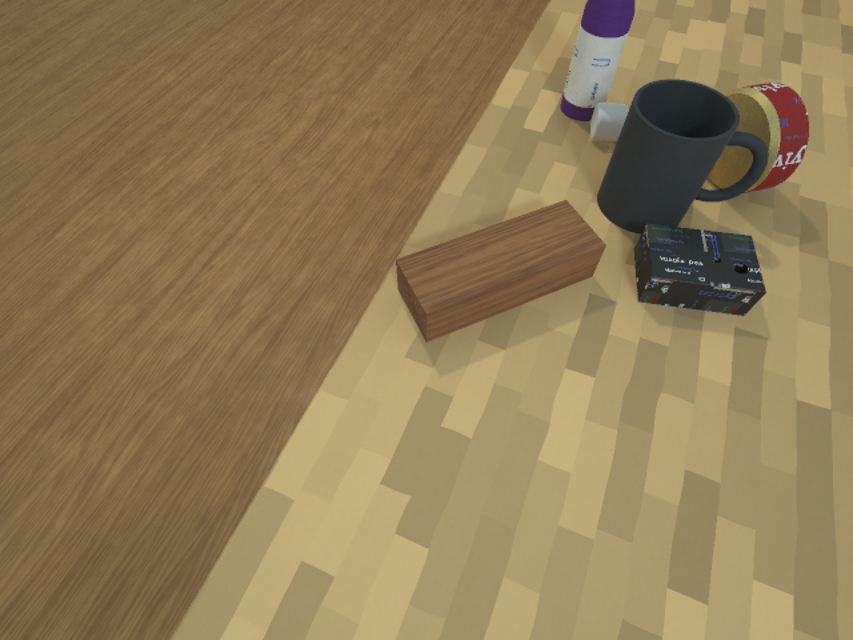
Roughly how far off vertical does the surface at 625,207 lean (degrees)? 0
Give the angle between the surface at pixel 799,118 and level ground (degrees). 33
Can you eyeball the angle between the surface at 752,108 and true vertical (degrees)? 1
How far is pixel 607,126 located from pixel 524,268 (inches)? 8
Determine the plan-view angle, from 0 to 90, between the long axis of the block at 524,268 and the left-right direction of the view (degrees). 25
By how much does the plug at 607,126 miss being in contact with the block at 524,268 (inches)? 5
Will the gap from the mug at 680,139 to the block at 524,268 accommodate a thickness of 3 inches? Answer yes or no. no
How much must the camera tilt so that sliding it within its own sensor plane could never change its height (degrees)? 33
